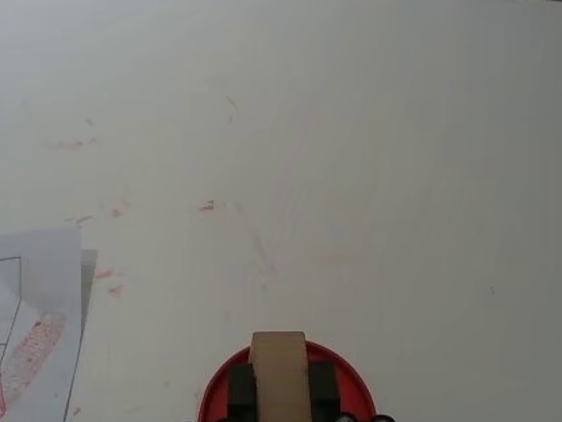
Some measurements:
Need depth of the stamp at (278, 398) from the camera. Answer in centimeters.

approx. 15.8 centimetres

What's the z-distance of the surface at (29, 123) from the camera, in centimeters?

approx. 27.6 centimetres

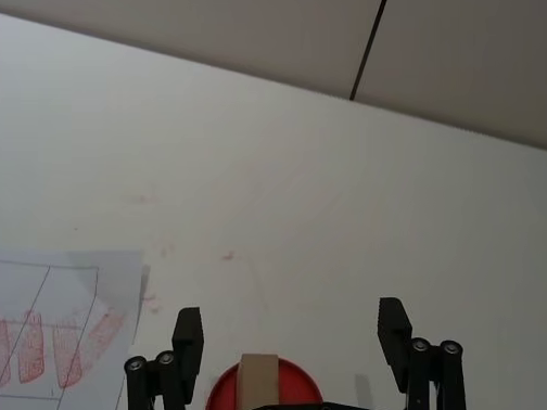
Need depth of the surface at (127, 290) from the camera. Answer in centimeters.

approx. 26.8 centimetres

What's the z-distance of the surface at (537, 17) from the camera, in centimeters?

approx. 33.2 centimetres

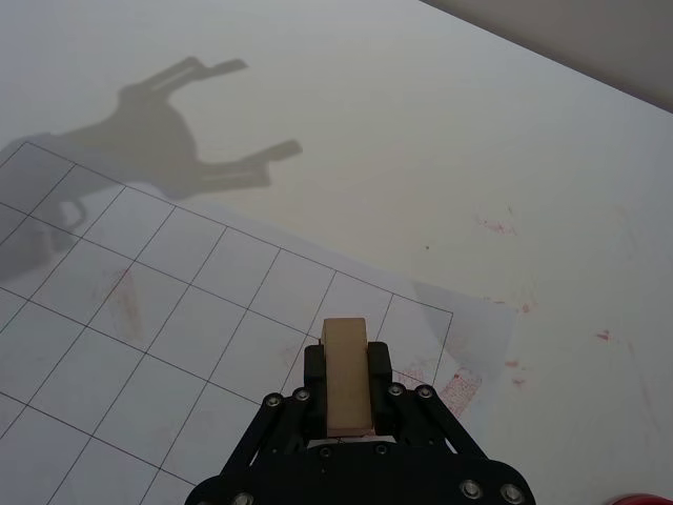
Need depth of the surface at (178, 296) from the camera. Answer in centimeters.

approx. 19.6 centimetres

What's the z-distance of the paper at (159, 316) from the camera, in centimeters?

approx. 19.1 centimetres

